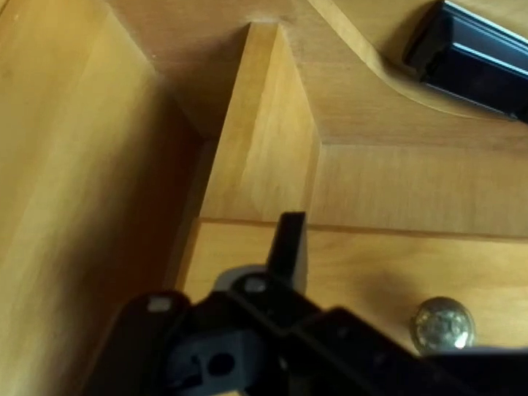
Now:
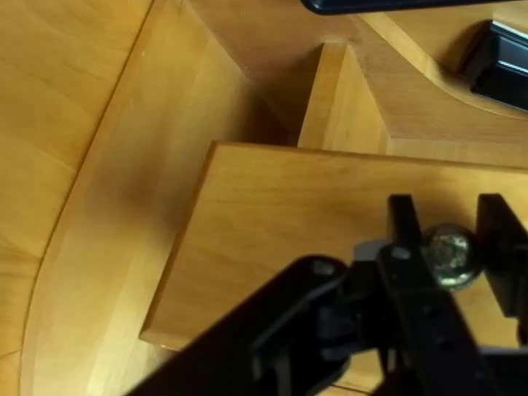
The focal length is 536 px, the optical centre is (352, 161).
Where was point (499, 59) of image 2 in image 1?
[453, 41]
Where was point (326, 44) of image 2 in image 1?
[254, 24]
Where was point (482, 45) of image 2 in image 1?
[432, 27]
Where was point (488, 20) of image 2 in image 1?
out of view
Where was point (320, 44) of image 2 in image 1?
[247, 25]
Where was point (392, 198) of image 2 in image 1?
moved
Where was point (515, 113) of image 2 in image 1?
[462, 111]
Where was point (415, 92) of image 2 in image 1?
[353, 86]
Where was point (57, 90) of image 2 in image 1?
out of view
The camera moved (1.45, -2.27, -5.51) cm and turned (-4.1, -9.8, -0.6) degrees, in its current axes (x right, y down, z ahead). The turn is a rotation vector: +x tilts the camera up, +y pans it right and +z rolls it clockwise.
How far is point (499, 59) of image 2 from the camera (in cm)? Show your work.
Same point in image 1: (453, 41)
Lens distortion: small
With the camera's turn undone = (453, 41) rotated by (4.1, 9.8, 0.6) degrees = (557, -6)
Shift in y = -6 − 59 = -65 px
Pixels from centre = -6 − 161 = -167 px
Depth = (focal length × move down − pixels from centre × move ahead) / shift = (536 × (-2.27) − (-167) × (-5.51)) / (-65) = (-1216.72 − 920.17) / (-65) = -2136.89 / (-65) = 32.9 cm
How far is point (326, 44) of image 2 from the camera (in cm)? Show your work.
Same point in image 1: (254, 24)
Lens distortion: small
With the camera's turn undone = (254, 24) rotated by (4.1, 9.8, 0.6) degrees = (347, -16)
Shift in y = -16 − 44 = -60 px
Pixels from centre = -16 − 161 = -177 px
Depth = (focal length × move down − pixels from centre × move ahead) / shift = (536 × (-2.27) − (-177) × (-5.51)) / (-60) = (-1216.72 − 975.27) / (-60) = -2191.99 / (-60) = 36.5 cm
